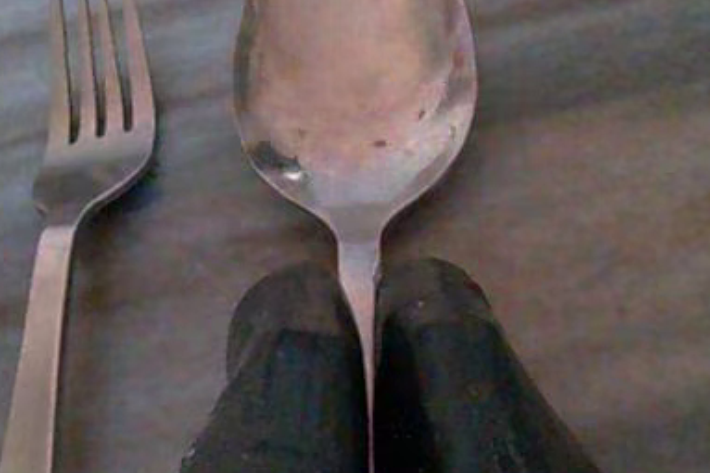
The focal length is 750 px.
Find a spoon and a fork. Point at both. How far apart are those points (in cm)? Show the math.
Spoon: at (356, 75), depth ~ 12.4 cm
Fork: at (101, 147), depth ~ 13.6 cm
Difference across the image ~ 4.7 cm
Depth difference = 13.6 - 12.4 = 1.2 cm
Total distance = sqrt(difference across the image**2 + depth difference**2) = sqrt(4.7**2 + 1.2**2) = 4.9 cm
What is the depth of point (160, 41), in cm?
15.7
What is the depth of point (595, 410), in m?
0.088
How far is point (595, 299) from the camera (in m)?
0.098
